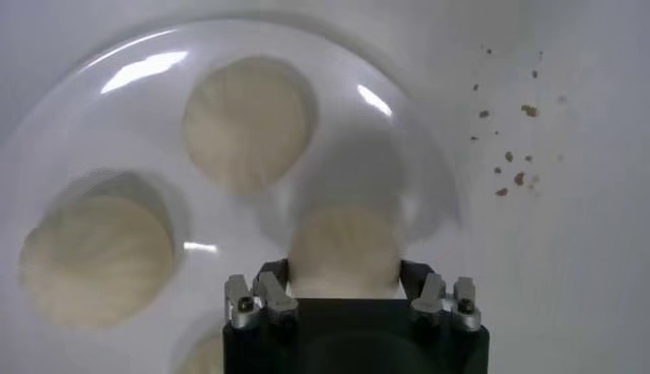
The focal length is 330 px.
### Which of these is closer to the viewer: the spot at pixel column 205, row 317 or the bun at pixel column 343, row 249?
The bun at pixel column 343, row 249.

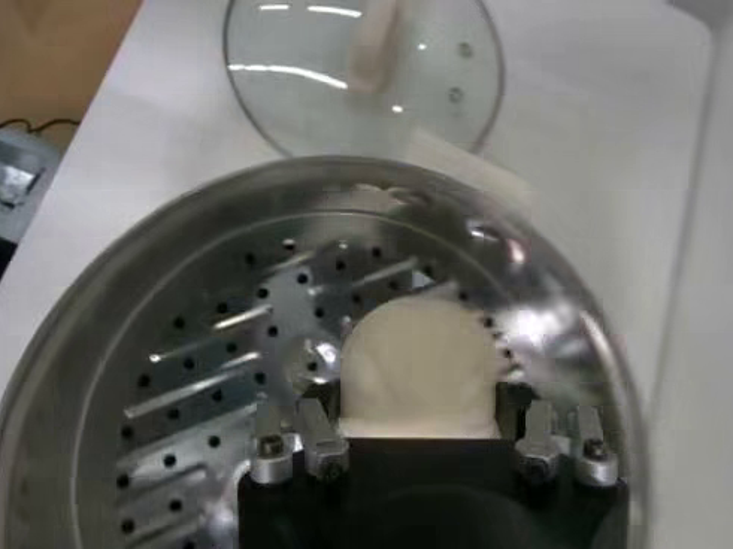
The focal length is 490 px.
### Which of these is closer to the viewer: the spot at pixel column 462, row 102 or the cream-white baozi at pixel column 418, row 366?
The cream-white baozi at pixel column 418, row 366.

